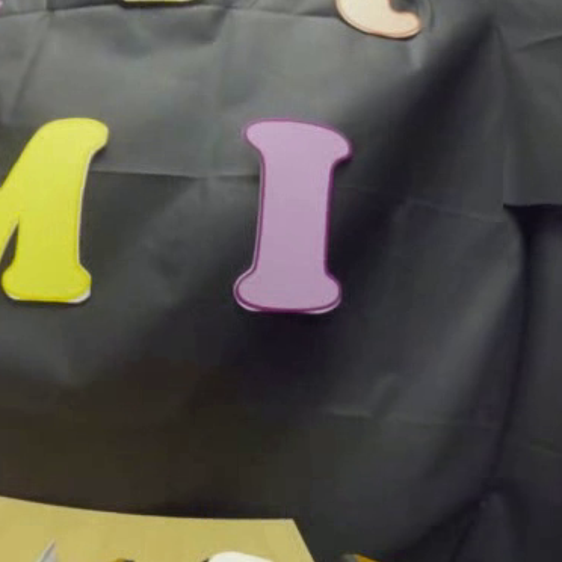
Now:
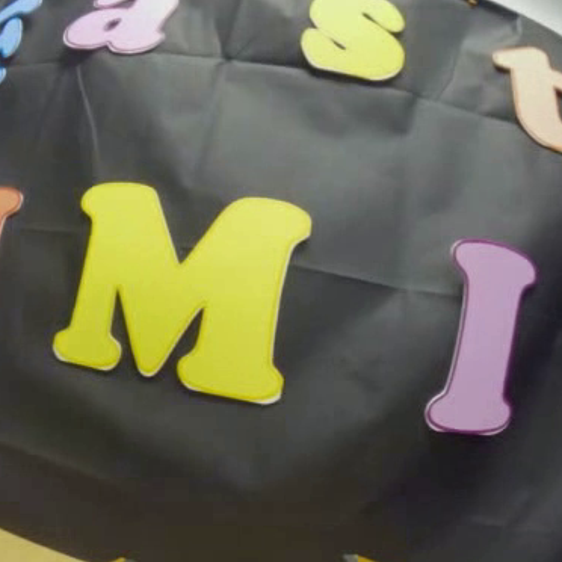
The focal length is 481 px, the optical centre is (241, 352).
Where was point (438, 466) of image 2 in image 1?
[271, 352]
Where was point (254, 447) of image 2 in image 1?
[71, 345]
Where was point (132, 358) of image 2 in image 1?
out of view
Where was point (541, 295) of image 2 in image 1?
[360, 168]
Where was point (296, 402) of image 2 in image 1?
[108, 298]
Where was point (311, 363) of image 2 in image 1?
[121, 259]
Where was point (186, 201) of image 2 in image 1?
[5, 135]
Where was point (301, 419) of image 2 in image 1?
[112, 313]
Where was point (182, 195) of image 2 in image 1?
[1, 131]
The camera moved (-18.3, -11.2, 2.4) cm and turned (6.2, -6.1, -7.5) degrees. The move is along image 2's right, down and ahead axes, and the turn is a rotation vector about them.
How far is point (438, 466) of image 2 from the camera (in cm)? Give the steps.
In image 1: (271, 352)
Lens distortion: too large to triangulate
Estimated depth ≈ 65.1 cm
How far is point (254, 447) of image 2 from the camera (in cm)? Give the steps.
In image 1: (71, 345)
Lens distortion: too large to triangulate
Estimated depth ≈ 65.8 cm
